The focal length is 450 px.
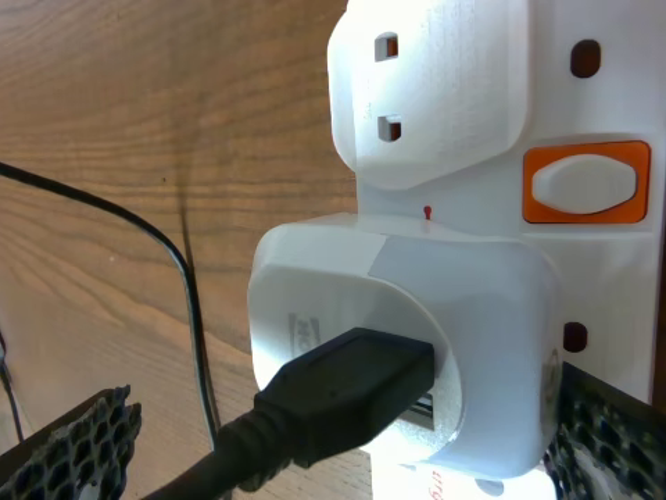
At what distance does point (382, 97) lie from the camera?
0.107 metres

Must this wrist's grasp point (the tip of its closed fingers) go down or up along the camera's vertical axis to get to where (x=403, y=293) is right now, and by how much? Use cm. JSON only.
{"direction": "up", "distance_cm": 2.7}

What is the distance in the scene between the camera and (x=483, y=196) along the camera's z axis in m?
0.100

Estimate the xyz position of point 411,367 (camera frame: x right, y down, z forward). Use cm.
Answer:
(1.2, 1.8, 7.0)

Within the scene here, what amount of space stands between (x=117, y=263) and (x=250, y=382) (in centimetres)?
12.2

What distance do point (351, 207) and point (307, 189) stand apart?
2.0 cm

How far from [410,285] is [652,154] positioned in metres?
0.053

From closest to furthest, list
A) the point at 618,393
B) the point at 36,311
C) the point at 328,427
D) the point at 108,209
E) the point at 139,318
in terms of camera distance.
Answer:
the point at 328,427 → the point at 618,393 → the point at 108,209 → the point at 139,318 → the point at 36,311

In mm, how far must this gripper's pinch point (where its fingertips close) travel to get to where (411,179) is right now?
57

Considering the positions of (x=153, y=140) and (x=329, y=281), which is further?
(x=153, y=140)

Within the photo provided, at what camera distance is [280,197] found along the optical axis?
17.3cm

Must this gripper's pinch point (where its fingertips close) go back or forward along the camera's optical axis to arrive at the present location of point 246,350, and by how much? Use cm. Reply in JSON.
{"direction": "forward", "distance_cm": 11.1}

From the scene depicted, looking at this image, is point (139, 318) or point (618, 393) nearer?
point (618, 393)

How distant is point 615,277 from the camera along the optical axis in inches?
3.60

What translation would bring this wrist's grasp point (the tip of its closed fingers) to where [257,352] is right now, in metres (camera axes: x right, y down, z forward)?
(-0.014, -0.010, 0.011)

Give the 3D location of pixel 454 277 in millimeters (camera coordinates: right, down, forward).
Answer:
(21, 5, 78)

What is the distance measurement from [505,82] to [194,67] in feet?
0.471

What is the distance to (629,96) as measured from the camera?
8.4 cm

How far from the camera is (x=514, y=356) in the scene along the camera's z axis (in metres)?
0.073

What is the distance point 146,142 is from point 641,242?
0.211 metres

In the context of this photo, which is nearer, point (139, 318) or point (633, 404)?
point (633, 404)

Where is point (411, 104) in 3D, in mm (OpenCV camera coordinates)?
(18, -33, 103)

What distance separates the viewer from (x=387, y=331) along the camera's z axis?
0.081m

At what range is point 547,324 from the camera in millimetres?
76

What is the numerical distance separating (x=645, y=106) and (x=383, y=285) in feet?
0.192

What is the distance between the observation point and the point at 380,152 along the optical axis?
11.1cm

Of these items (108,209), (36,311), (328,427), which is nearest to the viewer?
(328,427)
